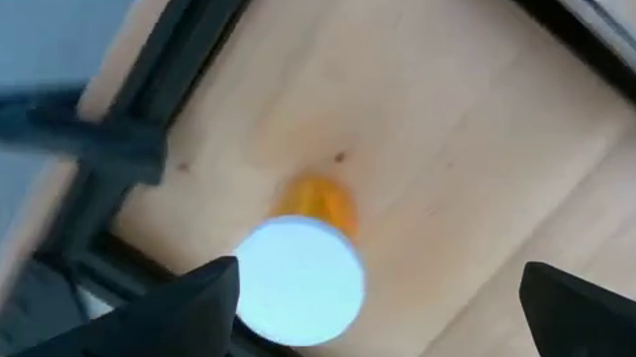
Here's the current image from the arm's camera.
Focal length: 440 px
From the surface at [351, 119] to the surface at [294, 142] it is 27 millimeters.
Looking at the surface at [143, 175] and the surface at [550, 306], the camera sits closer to the surface at [550, 306].
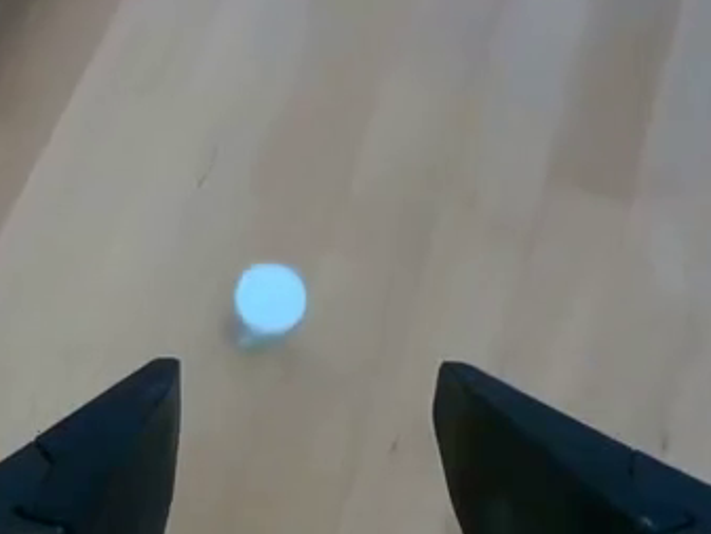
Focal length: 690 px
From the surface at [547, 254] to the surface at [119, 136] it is 219 millimeters.
